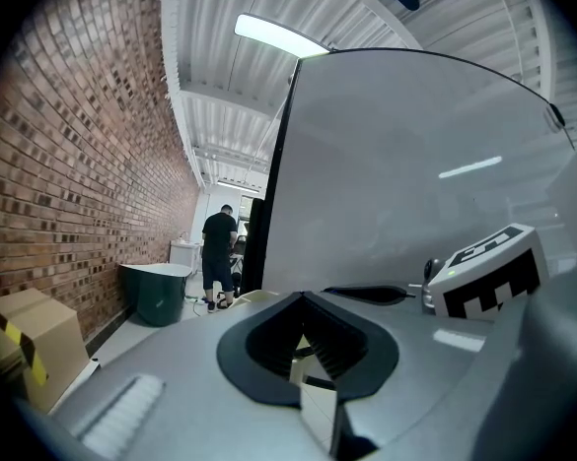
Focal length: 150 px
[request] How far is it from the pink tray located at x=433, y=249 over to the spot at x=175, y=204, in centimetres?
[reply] I can't tell, because I don't see any pink tray.
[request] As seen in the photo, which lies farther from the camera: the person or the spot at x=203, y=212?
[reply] The more distant is the spot at x=203, y=212.
